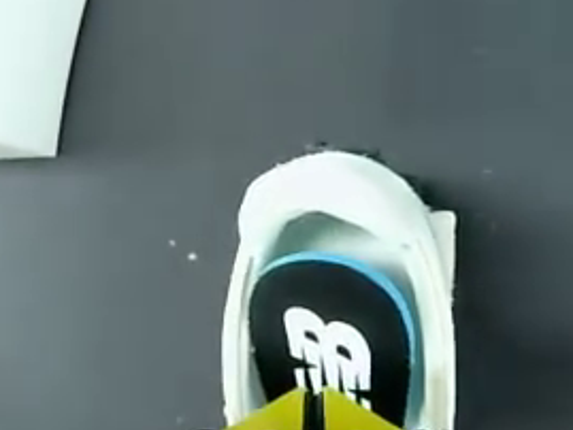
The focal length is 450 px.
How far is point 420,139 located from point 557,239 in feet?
0.29

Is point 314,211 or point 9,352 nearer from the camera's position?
point 314,211

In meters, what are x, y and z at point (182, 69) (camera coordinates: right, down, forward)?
(-0.064, -0.088, 0.259)

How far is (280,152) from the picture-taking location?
23.9cm

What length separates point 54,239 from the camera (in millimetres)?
277

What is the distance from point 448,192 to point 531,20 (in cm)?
11.3

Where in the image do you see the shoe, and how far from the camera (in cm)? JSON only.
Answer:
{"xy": [273, 262], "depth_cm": 13.8}

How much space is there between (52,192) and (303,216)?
225mm

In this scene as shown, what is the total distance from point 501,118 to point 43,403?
348mm

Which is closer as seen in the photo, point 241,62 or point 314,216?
point 314,216

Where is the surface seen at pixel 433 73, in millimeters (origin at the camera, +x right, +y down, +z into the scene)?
(77, -75, 221)

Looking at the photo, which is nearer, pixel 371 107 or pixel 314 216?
pixel 314 216

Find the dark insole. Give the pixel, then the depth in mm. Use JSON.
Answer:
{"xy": [333, 335], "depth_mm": 134}

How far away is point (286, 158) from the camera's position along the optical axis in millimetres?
238

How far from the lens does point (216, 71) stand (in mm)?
253

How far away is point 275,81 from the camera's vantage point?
243 mm

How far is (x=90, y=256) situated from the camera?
26.7 centimetres

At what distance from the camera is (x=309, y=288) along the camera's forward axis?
0.13 meters

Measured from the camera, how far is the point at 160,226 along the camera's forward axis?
254 mm
